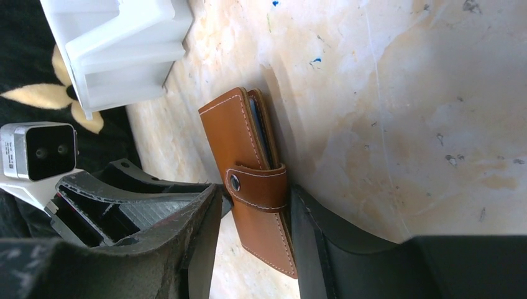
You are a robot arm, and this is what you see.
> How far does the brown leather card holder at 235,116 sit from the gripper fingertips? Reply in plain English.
The gap between the jaw tips and the brown leather card holder at 235,116 is about 0.041 m.
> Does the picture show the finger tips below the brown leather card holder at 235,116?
Yes.
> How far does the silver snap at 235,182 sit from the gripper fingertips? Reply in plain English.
The gap between the jaw tips and the silver snap at 235,182 is about 0.013 m.
